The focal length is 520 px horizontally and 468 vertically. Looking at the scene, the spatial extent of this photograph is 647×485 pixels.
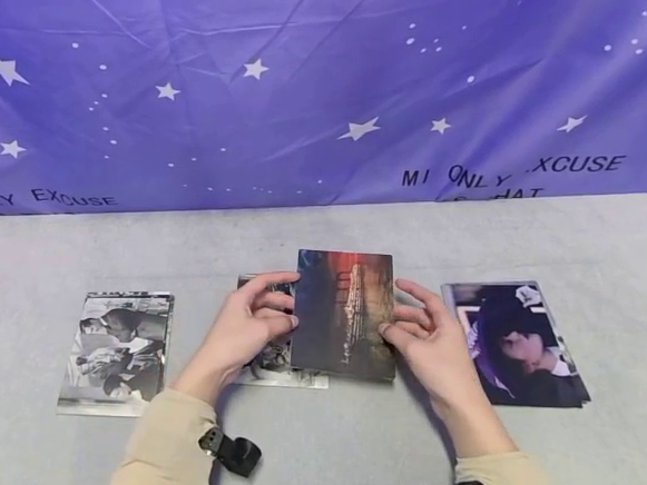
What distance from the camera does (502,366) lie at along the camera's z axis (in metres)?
0.570

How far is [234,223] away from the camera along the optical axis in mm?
662

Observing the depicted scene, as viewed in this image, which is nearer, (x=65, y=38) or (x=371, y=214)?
(x=65, y=38)

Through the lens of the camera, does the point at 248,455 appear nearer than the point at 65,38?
No

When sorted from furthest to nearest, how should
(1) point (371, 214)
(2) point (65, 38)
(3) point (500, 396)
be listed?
(1) point (371, 214), (3) point (500, 396), (2) point (65, 38)

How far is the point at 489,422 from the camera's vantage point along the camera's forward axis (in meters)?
0.457

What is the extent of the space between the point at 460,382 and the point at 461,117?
30.9 centimetres

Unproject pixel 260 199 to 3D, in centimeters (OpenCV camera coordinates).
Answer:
(-7.9, -5.9, 63.9)

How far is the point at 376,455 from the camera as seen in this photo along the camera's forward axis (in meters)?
0.513

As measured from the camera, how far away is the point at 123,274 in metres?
0.613

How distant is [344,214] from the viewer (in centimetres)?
67.9

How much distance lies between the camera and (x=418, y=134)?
60.3 centimetres

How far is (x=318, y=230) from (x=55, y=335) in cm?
34.0

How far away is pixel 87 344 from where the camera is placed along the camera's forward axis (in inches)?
21.55

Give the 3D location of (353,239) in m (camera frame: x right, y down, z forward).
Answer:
(0.035, -0.006, 0.659)

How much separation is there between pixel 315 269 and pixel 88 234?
310 mm

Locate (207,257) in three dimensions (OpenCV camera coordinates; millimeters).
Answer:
(-143, 20, 631)

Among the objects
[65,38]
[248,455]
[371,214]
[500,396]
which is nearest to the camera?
[65,38]

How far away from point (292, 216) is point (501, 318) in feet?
0.869

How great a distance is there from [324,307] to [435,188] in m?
0.241

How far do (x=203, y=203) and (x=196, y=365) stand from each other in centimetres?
25.7

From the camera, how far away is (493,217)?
689mm
